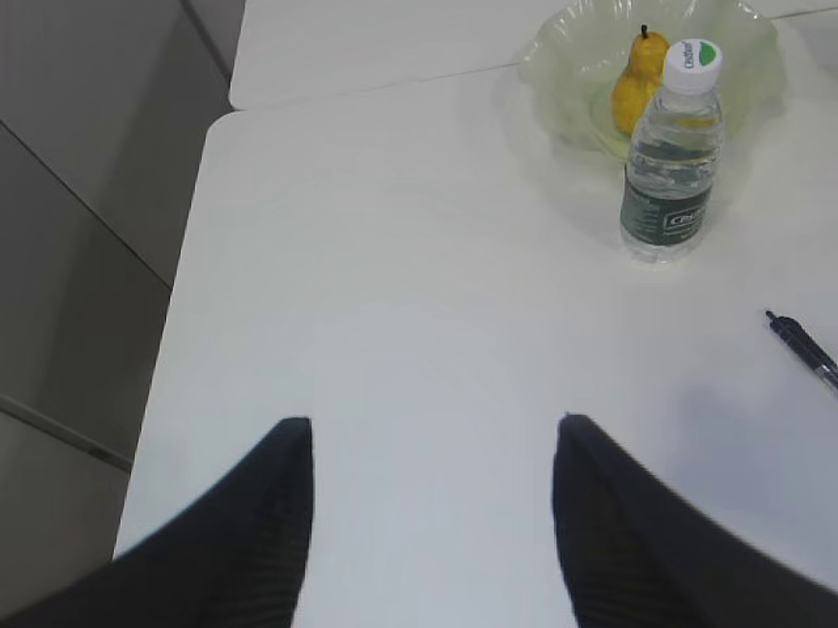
Prompt: The bottle located at column 678, row 134 doesn't move. Which direction in the frame, up or down, does the pen located at column 787, row 327 have to travel to reach it?
Options: up | down
Response: up

Prompt: To be centred horizontally in the shot, must the pen located at column 787, row 327 move to the right or to the left?
Options: right | left
Response: left

Prompt: To bring the bottle located at column 678, row 134 into line with the stationary gripper, toward which side of the picture should it be moved?
Options: right | left
Response: left

